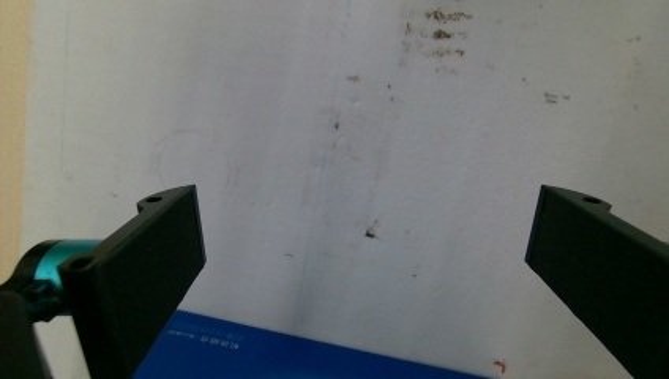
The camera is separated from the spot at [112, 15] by twenty-two centimetres.
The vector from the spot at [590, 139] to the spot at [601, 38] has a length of six centimetres.
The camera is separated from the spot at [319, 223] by twenty-three centimetres.
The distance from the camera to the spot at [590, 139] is twenty-two centimetres.
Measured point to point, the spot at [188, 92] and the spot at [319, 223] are twelve centimetres apart.
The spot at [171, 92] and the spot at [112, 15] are six centimetres apart.
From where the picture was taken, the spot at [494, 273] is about twenty-four centimetres away.
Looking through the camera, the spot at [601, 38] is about twenty-one centimetres away.
